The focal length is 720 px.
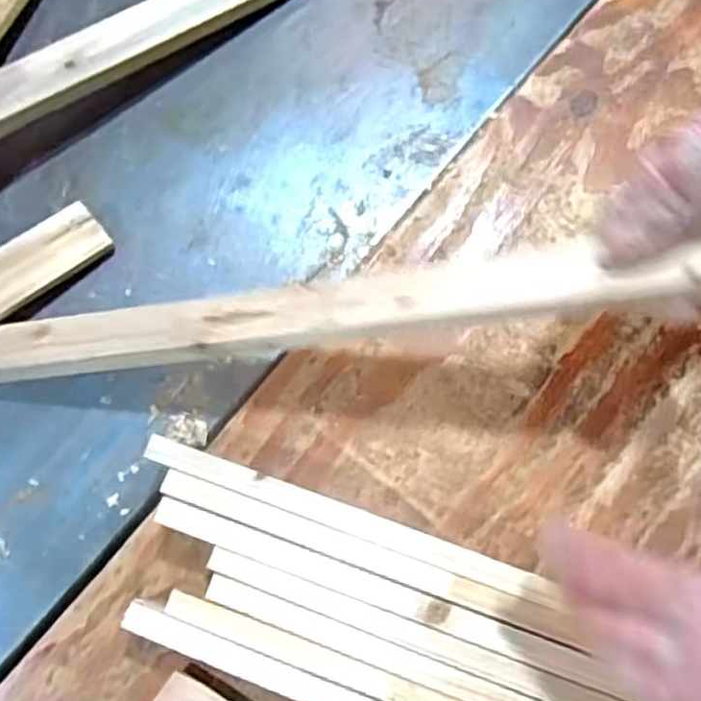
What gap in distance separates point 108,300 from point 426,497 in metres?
0.264

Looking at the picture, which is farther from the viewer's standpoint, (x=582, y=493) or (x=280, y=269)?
(x=280, y=269)

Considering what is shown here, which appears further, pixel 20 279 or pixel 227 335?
pixel 20 279

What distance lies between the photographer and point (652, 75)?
0.535 m

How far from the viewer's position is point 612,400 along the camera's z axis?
0.478m

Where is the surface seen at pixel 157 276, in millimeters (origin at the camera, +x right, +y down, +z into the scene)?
(-140, -54, 529)

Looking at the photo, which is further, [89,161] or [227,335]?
[89,161]

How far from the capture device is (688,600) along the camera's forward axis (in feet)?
1.026

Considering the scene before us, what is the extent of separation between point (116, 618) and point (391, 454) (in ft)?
0.652

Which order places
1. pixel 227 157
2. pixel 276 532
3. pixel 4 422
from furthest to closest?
pixel 227 157 → pixel 4 422 → pixel 276 532

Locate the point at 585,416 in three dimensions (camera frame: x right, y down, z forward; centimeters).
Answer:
(15.5, 4.3, 47.6)

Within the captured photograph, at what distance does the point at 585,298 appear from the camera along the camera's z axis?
378mm

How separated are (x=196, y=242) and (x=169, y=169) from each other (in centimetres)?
6.3

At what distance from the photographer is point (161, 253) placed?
53.6 cm

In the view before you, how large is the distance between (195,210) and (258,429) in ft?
0.590

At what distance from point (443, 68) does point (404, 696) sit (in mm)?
447

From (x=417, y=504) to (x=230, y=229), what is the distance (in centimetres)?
24.4

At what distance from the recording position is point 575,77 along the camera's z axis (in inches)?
21.11

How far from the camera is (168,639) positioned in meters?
0.414

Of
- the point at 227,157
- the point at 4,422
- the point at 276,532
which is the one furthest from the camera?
the point at 227,157

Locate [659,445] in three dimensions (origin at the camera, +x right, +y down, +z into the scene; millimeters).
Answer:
(201, 62, 469)

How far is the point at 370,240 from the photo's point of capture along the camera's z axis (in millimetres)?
530

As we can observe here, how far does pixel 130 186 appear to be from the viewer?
54.8 cm
